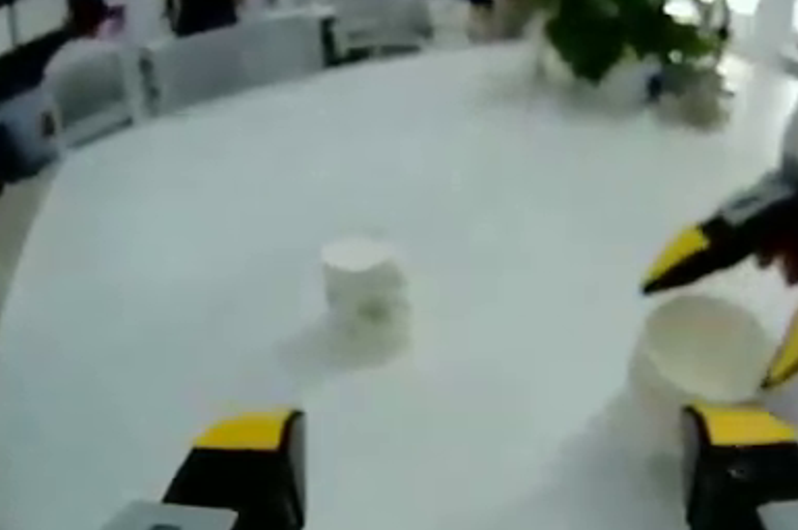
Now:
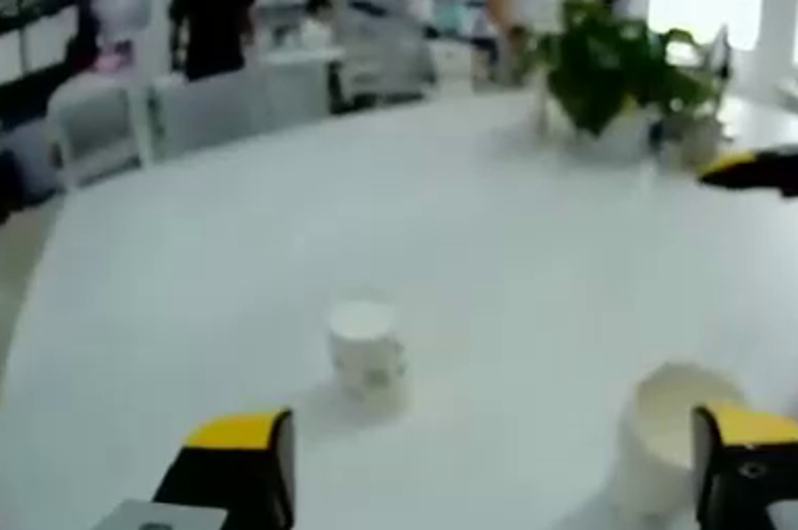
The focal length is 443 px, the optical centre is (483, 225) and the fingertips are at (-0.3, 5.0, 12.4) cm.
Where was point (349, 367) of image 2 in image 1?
[347, 303]
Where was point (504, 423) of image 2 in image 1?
[507, 362]
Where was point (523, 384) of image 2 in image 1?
[526, 323]
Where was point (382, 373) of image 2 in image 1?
[382, 309]
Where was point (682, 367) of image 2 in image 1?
[693, 299]
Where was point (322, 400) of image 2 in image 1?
[320, 339]
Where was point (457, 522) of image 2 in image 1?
[459, 464]
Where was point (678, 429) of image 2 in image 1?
[687, 361]
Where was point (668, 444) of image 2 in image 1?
[681, 375]
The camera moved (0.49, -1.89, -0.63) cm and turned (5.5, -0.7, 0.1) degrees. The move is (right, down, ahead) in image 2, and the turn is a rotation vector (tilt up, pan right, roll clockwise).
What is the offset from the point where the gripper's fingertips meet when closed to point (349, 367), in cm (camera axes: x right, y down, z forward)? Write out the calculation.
Same point in image 1: (347, 303)
Lens distortion: too large to triangulate
Depth ≈ 28.6 cm
Right of the camera ≈ -9.3 cm
Down from the camera ≈ 9.9 cm
Offset = (right, down, depth) - fingertips = (-9.3, 9.9, 28.6) - (-0.3, 5.0, 12.4) = (-9.0, 4.9, 16.2) cm
Between the fingers? no
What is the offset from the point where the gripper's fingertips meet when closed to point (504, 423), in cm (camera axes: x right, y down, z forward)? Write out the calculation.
Same point in image 1: (507, 362)
Lens distortion: too large to triangulate
Depth ≈ 31.2 cm
Right of the camera ≈ 1.6 cm
Down from the camera ≈ 15.1 cm
Offset = (right, down, depth) - fingertips = (1.6, 15.1, 31.2) - (-0.3, 5.0, 12.4) = (1.9, 10.1, 18.8) cm
Between the fingers? no
